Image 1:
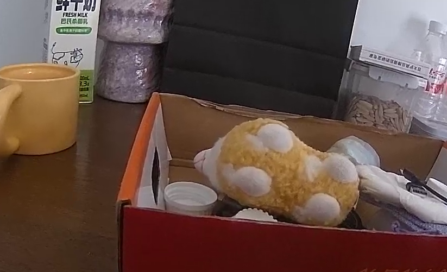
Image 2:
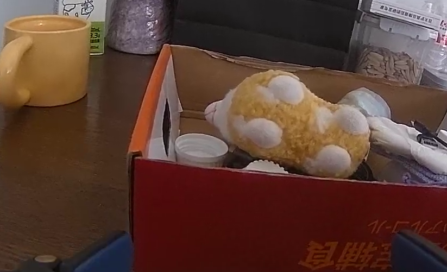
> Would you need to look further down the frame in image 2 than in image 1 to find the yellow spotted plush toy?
no
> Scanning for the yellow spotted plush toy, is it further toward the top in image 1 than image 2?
no
